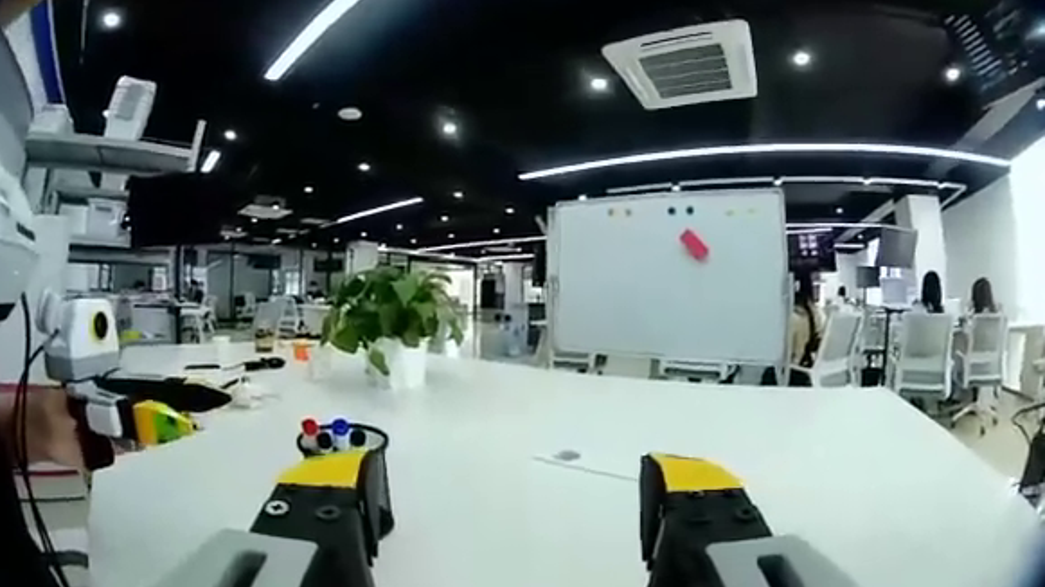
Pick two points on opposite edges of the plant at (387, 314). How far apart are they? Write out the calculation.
True size ≈ 33.7 cm
Edge pixels: (322, 345), (447, 287)
Apparent size = √((447 − 322)² + (345 − 287)²) = 138 px
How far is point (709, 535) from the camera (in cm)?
5.8
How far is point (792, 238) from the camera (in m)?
2.436
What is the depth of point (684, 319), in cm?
121.3
